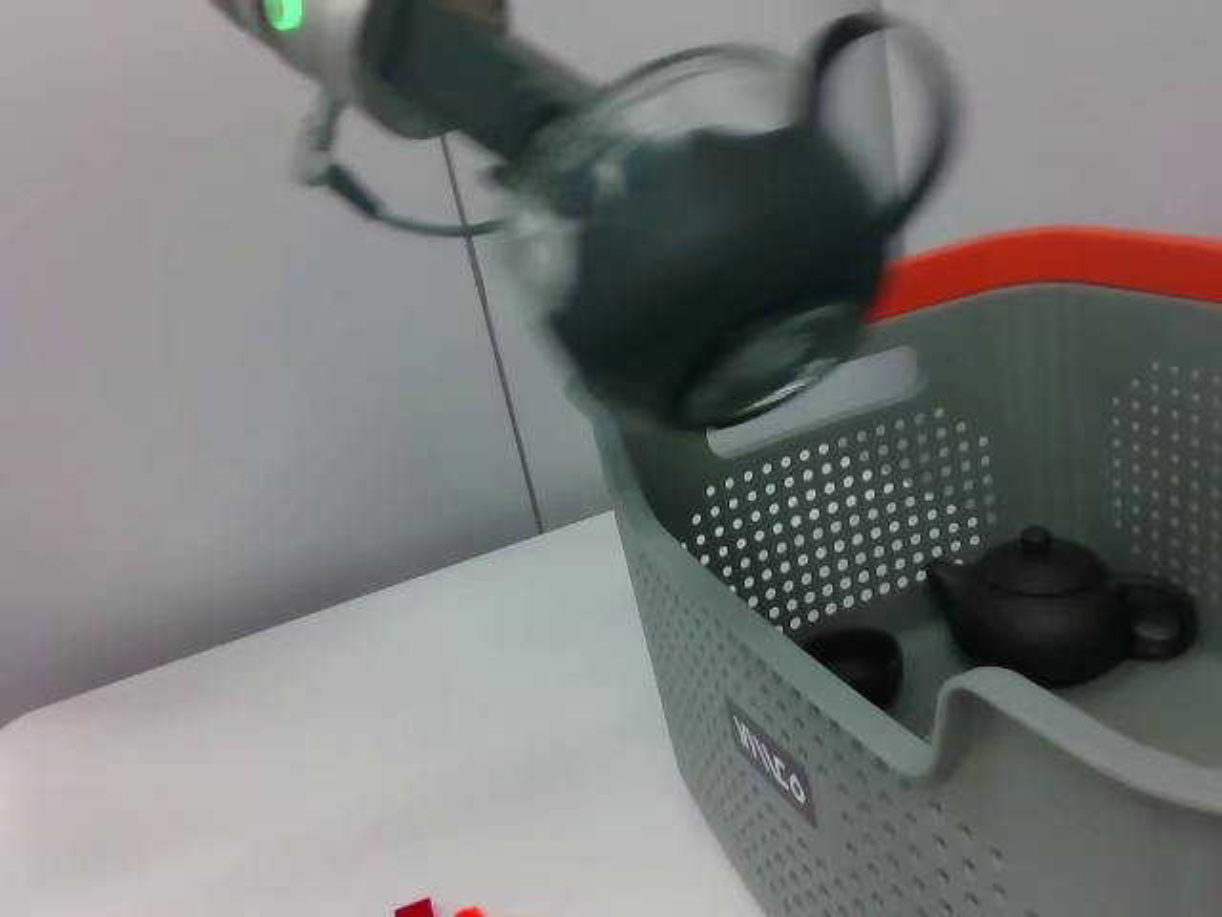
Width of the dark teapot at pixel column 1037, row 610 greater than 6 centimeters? yes
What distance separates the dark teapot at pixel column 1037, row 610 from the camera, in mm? 516 millimeters.
